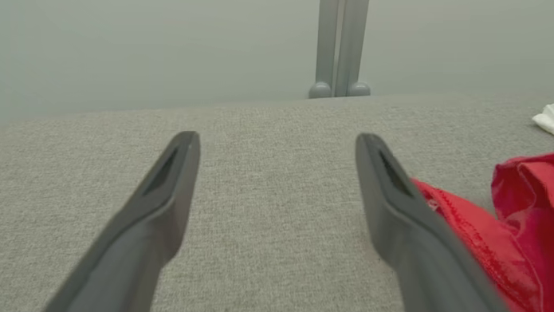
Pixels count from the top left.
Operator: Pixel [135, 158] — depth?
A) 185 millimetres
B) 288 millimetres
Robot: B
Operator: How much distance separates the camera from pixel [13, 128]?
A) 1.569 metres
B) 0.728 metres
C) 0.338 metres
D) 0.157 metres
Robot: C
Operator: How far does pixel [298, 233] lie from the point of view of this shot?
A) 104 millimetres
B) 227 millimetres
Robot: B
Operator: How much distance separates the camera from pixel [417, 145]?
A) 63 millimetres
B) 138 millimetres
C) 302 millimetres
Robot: C
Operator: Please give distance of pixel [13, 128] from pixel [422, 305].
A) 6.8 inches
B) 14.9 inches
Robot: B
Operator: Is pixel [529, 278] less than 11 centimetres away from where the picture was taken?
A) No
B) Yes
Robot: A
